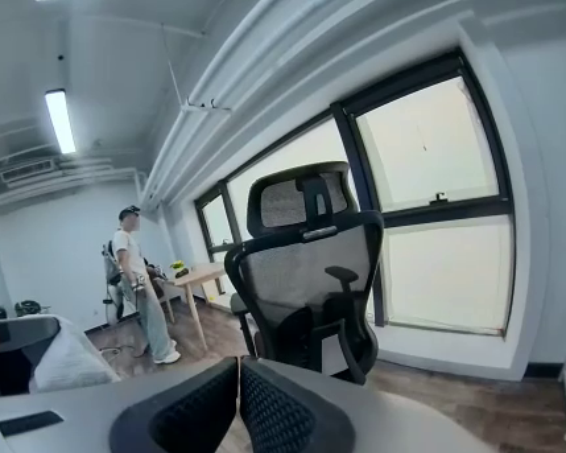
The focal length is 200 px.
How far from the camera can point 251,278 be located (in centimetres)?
53.5

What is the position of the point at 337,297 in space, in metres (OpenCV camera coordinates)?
(0.194, 0.242, 0.673)

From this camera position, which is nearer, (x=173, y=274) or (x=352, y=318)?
(x=352, y=318)

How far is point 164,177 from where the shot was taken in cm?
228.5

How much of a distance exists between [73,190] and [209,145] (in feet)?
10.11

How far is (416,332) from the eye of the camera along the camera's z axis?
1.26 meters

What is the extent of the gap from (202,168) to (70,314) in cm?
345.1

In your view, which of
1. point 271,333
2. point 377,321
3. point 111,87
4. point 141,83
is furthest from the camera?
point 141,83

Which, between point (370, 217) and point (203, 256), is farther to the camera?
point (203, 256)

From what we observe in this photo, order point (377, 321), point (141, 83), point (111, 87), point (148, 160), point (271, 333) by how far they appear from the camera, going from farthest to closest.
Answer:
1. point (148, 160)
2. point (141, 83)
3. point (111, 87)
4. point (377, 321)
5. point (271, 333)

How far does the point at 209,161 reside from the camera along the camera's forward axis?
2.23 meters

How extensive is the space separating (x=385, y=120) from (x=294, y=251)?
1.27 meters

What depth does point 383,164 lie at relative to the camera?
1.37 m

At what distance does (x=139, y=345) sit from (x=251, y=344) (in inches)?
83.55

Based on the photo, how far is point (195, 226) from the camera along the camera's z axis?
3.13 m

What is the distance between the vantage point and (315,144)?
1672 millimetres

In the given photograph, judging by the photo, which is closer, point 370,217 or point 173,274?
point 370,217

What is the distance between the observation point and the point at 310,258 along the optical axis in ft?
1.91

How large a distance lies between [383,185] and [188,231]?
278.5 centimetres

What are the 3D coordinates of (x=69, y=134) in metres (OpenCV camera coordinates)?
(-2.472, -1.262, 1.500)

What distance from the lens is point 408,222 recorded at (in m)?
1.28

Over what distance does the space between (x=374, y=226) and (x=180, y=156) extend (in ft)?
6.64

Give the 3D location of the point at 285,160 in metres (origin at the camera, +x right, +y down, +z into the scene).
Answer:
(0.036, -0.629, 1.910)
